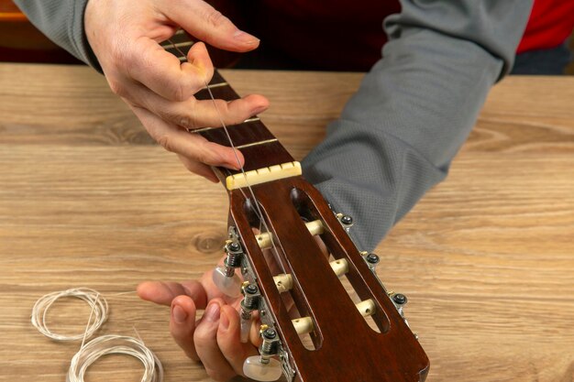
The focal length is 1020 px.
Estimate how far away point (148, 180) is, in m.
0.922
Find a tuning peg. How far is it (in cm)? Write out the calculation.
Position in the image: (248, 308)
Opposite edges: (244, 343), (251, 283)
Size in pixels = √((251 − 244)² + (343 − 283)²) = 60 px
Actual size ≈ 3.8 cm
Distance from the camera = focal length × actual size ÷ size in pixels = 1020 × 3.8 ÷ 60 = 64.6 cm
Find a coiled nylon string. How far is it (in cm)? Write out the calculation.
Position in the image: (78, 294)
Opposite edges: (32, 317), (107, 308)
Size in pixels = √((107 − 32)² + (317 − 308)²) = 76 px
Actual size ≈ 5.9 cm
Distance from the camera = focal length × actual size ÷ size in pixels = 1020 × 5.9 ÷ 76 = 79.2 cm
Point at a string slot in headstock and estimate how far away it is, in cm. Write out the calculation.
Position in the image: (284, 268)
Opposite edges: (249, 199), (315, 349)
Size in pixels = √((315 − 249)² + (349 − 199)²) = 164 px
Actual size ≈ 11.0 cm
Distance from the camera = focal length × actual size ÷ size in pixels = 1020 × 11.0 ÷ 164 = 68.4 cm
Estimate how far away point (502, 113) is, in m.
1.043
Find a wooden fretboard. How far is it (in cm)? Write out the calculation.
Position in the image: (239, 133)
Opposite edges: (171, 39), (269, 166)
Size in pixels = √((269 − 171)² + (166 − 39)²) = 160 px
Actual size ≈ 12.1 cm
Distance from the camera = focal length × actual size ÷ size in pixels = 1020 × 12.1 ÷ 160 = 77.1 cm
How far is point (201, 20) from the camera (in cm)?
76.3
